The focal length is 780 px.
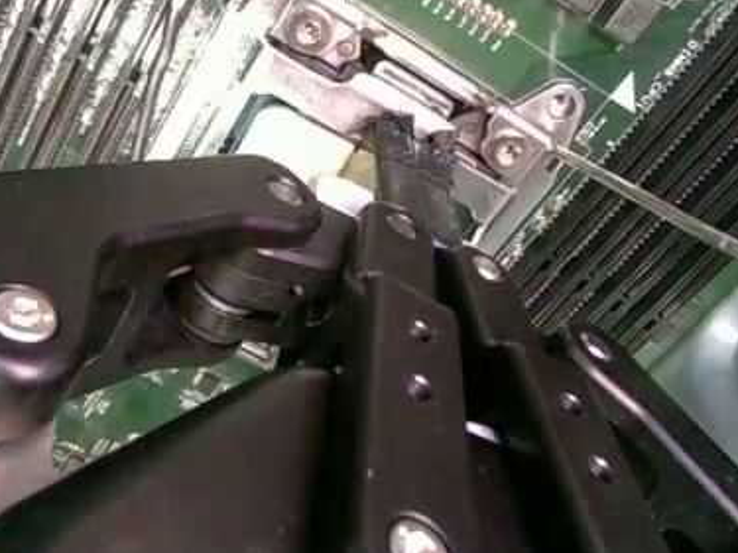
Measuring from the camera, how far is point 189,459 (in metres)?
0.069

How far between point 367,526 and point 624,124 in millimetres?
120

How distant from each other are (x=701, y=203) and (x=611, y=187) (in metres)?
0.021

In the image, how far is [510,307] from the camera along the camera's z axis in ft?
0.398

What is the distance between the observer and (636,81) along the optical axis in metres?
0.154

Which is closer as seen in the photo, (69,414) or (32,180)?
(32,180)

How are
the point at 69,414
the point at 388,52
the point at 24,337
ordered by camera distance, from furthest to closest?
the point at 69,414, the point at 388,52, the point at 24,337

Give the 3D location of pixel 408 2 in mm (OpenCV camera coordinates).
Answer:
(7, -51, 144)

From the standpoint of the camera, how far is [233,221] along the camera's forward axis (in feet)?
0.332

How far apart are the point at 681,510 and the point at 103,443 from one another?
0.501ft

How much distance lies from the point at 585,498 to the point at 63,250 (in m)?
0.058

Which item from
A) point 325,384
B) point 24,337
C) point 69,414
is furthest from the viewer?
point 69,414

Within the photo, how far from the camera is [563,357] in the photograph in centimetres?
11.9

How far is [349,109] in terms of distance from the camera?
151mm

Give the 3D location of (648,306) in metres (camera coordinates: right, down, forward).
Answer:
(0.064, 0.007, 0.183)

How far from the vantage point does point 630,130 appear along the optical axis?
160 millimetres

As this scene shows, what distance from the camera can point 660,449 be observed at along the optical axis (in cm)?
10.8

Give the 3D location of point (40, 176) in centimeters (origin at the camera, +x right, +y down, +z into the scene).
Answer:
(-3.7, -1.1, 8.7)

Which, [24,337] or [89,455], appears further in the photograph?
[89,455]

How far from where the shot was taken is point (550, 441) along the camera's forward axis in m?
0.088

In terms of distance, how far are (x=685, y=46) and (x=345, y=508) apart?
0.123m

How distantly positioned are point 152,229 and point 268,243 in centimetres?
2.1

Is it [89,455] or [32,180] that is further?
[89,455]
